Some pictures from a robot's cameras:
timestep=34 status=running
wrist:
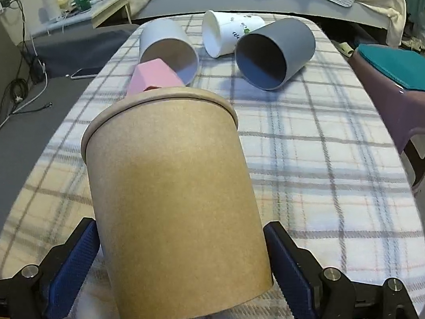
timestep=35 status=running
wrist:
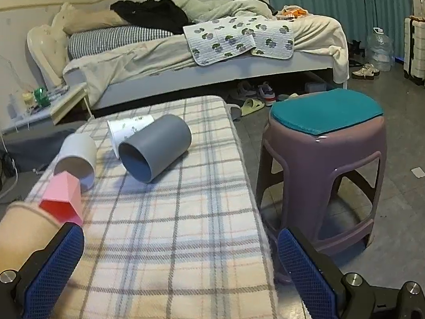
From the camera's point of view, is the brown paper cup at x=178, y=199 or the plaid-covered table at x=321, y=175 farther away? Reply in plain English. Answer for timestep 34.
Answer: The plaid-covered table, it's more distant.
